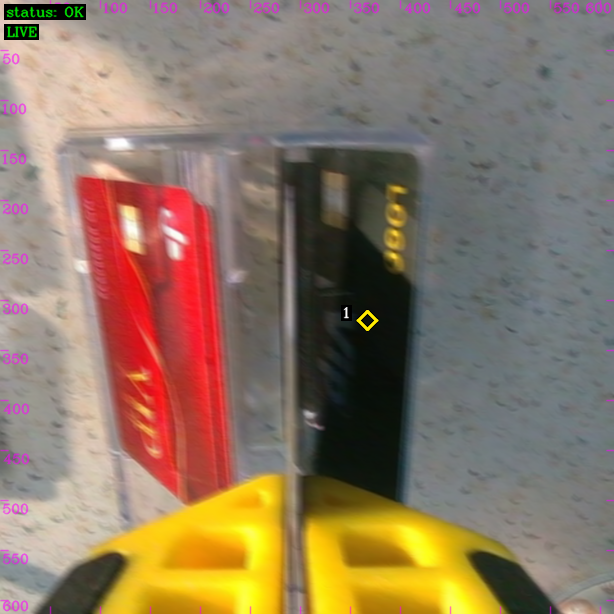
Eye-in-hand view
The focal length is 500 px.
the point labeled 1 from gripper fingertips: 1.4 in
